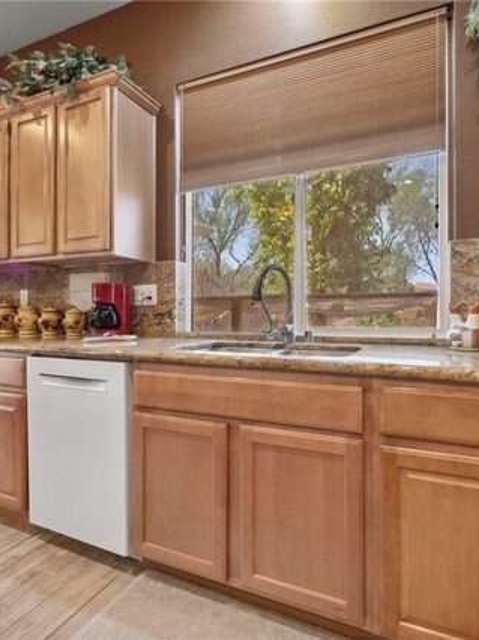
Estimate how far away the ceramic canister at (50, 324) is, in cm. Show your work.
Opposite edges: (49, 306), (49, 339)
Real size ≈ 19.9 cm
Size in the image = 339 − 306 = 33 px
Focal length ≈ 400 px
Depth = focal length × real size ÷ size in the image = 400 × 19.9 ÷ 33 = 241.2 cm
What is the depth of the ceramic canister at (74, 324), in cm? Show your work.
Opposite edges: (74, 306), (75, 339)
Real size ≈ 19.3 cm
Size in the image = √((75 − 74)² + (339 − 306)²) = 33 px
Depth = focal length × real size ÷ size in the image = 400 × 19.3 ÷ 33 = 233.9 cm
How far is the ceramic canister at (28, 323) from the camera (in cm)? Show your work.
Opposite edges: (27, 304), (27, 338)
Real size ≈ 20.7 cm
Size in the image = 338 − 304 = 34 px
Depth = focal length × real size ÷ size in the image = 400 × 20.7 ÷ 34 = 243.5 cm
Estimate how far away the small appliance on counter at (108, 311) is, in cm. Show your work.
Opposite edges: (109, 281), (109, 335)
Real size ≈ 30.3 cm
Size in the image = 335 − 281 = 54 px
Depth = focal length × real size ÷ size in the image = 400 × 30.3 ÷ 54 = 224.4 cm
